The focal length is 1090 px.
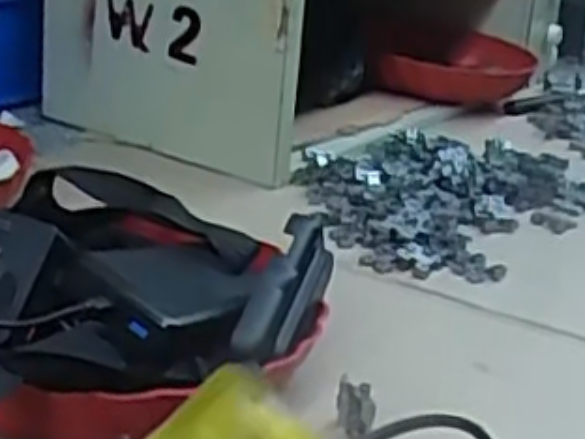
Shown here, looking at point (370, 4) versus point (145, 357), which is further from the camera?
point (370, 4)

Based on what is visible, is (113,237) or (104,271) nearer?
(104,271)

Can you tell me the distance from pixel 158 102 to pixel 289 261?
482mm

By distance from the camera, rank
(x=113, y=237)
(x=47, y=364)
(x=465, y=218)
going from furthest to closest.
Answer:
1. (x=465, y=218)
2. (x=113, y=237)
3. (x=47, y=364)

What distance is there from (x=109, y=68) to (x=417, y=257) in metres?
0.424

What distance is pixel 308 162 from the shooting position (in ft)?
3.452

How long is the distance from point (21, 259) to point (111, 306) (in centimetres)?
8.6

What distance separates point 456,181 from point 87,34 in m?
0.415

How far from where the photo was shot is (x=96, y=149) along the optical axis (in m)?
1.106

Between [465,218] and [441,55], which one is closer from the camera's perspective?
[465,218]

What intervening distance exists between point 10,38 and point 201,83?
0.245 metres

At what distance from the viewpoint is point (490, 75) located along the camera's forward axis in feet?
4.367

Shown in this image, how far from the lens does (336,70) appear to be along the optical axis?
48.83 inches

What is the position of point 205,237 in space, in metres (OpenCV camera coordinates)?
(-0.056, 0.011, 0.705)

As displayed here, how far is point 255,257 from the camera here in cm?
69.3

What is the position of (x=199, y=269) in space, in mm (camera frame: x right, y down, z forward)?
(-54, 29, 641)

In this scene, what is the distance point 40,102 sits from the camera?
3.836ft

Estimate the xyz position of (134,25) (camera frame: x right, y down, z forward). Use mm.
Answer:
(-156, -191, 1066)

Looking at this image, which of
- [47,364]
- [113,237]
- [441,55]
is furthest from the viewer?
[441,55]

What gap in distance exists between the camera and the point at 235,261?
26.73 inches

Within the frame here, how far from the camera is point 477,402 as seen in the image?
663mm

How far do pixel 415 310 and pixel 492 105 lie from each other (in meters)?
0.664

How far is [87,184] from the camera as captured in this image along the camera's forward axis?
728mm
